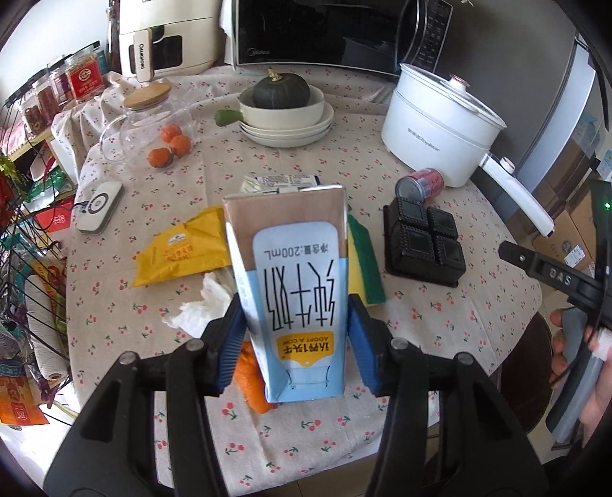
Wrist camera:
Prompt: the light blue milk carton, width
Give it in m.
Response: 0.046 meters

